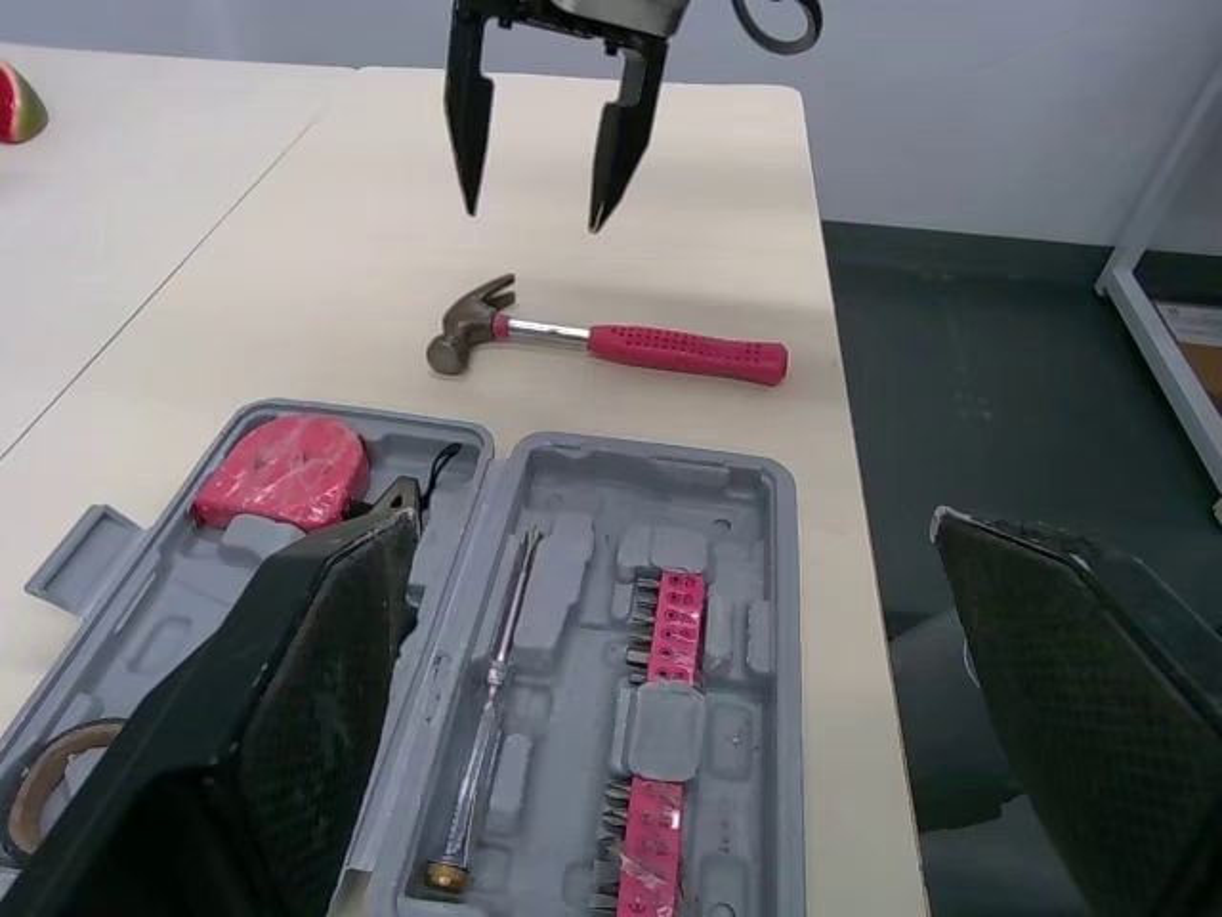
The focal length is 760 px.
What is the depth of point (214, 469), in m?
0.309
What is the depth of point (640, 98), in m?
0.293
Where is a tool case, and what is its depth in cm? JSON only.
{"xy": [621, 511], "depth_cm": 31.8}
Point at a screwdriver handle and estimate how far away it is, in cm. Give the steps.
Location: (655, 348)
Edges: (588, 341), (787, 365)
Apparent size = √((787 − 588)² + (365 − 341)²) = 200 px
True size ≈ 10.2 cm
Depth = focal length × true size / apparent size = 760 × 10.2 / 200 = 38.8 cm
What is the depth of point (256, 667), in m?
0.061
